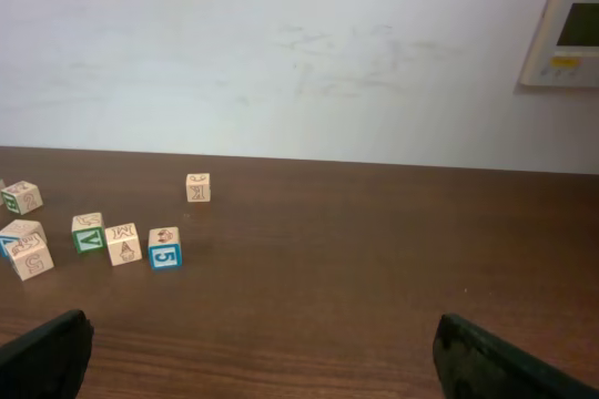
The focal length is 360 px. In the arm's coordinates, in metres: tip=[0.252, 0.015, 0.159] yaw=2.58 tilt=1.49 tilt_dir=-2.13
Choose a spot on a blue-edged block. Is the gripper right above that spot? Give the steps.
Blue-edged block: pixel (164, 254)
Going straight down, the gripper lands: below the image
Error right in the image ≈ -0.097 m
Error up in the image ≈ 0.224 m
Image right, in the arm's axes = (cos(yaw), sin(yaw)) = (cos(2.58), sin(2.58)) = (-0.846, 0.533)
Image up, in the arm's axes = (-sin(yaw), cos(yaw)) = (-0.533, -0.846)
Move = error right * image right + error up * image up = -0.097 * (-0.846, 0.533) + 0.224 * (-0.533, -0.846) = (-0.037, -0.241) m
New position = tip + move = (0.252, 0.015) + (-0.037, -0.241) = (0.215, -0.226) m
Length of the move = sqrt((-0.037)^2 + (-0.241)^2) = 0.244 m
Lined up (within 0.02 m)? 0.244 >= 0.02, so no
